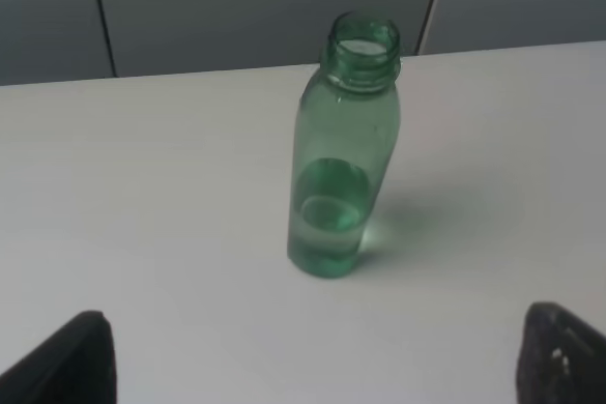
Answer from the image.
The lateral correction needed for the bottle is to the right.
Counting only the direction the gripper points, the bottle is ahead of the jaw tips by 9 in.
